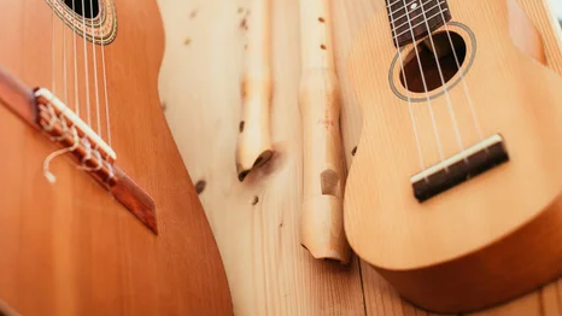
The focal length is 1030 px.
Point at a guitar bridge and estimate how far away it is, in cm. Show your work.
Position in the image: (460, 168)
Endpoints: (414, 191), (503, 146)
Size in the image = √((503 − 414)² + (191 − 146)²) = 100 px
True size ≈ 8.7 cm
Depth = focal length × true size / size in the image = 1030 × 8.7 / 100 = 89.6 cm
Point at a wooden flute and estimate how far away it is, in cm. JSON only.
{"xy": [317, 83], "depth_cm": 111.2}
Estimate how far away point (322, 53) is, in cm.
114.2
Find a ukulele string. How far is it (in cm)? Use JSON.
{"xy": [408, 17], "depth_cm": 103.3}
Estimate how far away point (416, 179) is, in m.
0.911
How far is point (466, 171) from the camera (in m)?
0.889
